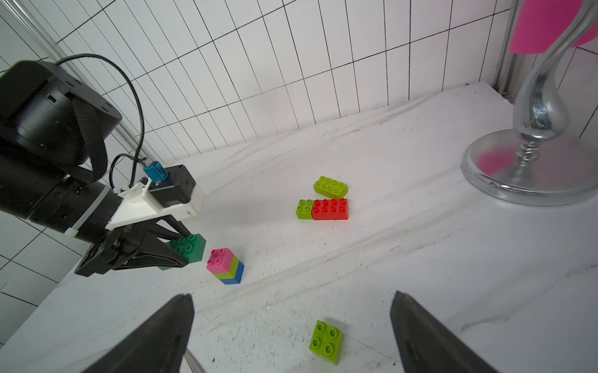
Operator: Rotate the picture so its left edge becomes the top. Is the loose lime square now below or above the dark green four-stud lego brick seen at (x=189, y=246)?
Robot: Below
Operator: If you scatter-plot the objects' pixel coordinates on matplotlib's default y-up axes without inverting them, which of the loose lime square or the red brick seen at (x=330, y=209) is plotted lower?
Robot: The red brick
Operator: With pixel x increasing to the right, is the dark green four-stud lego brick seen at (x=189, y=246)'s x-coordinate minus the image centre's x positive or negative?
Robot: Negative
Operator: If pixel rows were numbered from the bottom of the photo upward, which of the red brick seen at (x=330, y=209) or the loose lime square would sit on a lower-numbered row?
Robot: The loose lime square
